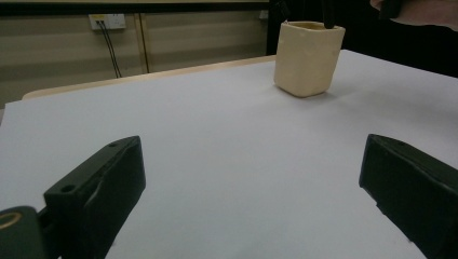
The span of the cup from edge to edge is 9.8 centimetres.
